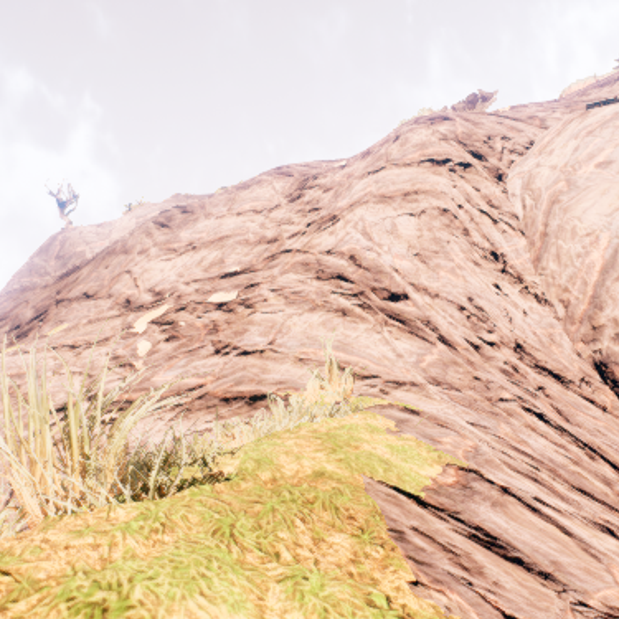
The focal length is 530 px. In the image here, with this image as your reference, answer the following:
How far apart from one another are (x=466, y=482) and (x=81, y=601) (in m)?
1.07

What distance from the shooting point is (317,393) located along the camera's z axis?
2.98m

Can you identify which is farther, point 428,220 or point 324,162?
point 324,162

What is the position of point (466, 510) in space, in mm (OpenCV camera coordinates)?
(407, 504, 1383)

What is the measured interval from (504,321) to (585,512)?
2838mm

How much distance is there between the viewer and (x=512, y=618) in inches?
38.6

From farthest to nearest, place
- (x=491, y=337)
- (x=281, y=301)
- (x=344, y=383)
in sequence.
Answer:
(x=281, y=301), (x=491, y=337), (x=344, y=383)

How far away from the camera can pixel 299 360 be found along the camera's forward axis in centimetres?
360

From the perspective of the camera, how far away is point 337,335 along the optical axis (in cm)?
393

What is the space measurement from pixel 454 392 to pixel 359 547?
222 centimetres

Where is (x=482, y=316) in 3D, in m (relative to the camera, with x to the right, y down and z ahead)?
(1.51, 0.05, 4.44)

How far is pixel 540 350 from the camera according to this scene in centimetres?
422

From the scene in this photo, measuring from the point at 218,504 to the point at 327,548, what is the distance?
25 cm

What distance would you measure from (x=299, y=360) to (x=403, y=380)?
2.42 feet

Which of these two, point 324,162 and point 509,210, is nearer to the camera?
point 509,210

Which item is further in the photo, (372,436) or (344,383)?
(344,383)

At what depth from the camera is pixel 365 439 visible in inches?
67.1

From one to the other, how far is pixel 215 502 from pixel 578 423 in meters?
3.05

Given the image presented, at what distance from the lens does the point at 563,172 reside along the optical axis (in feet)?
16.4

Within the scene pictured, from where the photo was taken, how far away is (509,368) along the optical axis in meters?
3.95

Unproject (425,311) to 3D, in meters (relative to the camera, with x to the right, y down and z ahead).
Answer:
(1.02, 0.00, 4.54)

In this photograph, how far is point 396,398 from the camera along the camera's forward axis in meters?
2.94

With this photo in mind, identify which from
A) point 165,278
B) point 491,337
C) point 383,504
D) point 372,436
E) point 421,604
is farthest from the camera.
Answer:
point 165,278
